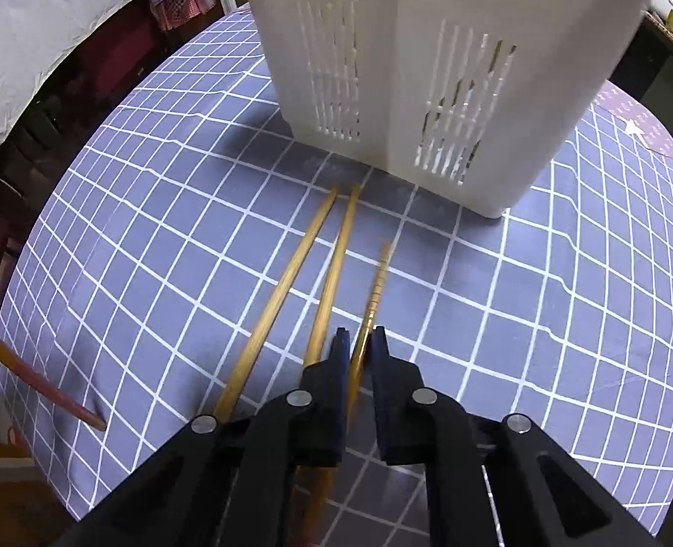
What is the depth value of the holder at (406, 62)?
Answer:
8.6 cm.
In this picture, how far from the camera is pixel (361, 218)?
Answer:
Looks like 15.0 cm.
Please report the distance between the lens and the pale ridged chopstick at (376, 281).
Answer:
Roughly 13.9 cm from the viewpoint.
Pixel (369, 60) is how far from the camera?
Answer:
About 9.2 cm.
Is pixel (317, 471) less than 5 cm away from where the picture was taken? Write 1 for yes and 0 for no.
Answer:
0
